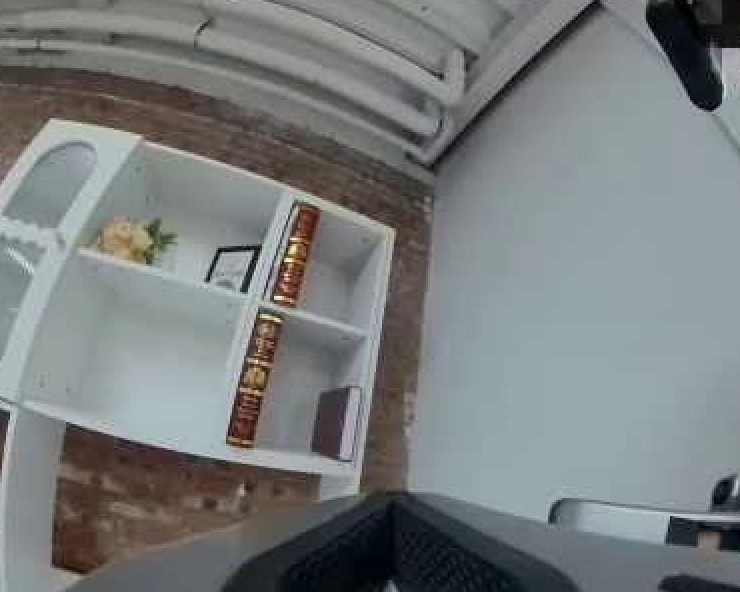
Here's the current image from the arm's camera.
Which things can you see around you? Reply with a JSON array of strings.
["white shelf unit", "books", "flowers", "framed picture", "brick wall", "white pipes", "plain pale wall"]
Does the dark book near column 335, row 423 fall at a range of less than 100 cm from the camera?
yes
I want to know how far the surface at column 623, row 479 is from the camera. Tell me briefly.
37.4 cm.
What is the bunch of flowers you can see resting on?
An upper shelf of the white unit
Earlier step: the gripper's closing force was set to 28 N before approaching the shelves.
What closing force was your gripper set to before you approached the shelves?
My gripper's closing force was set to 28 N.
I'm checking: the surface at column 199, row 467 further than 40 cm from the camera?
yes
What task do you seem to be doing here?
I seem to be handling or arranging books on a white shelf unit, though no book is in my gripper yet.
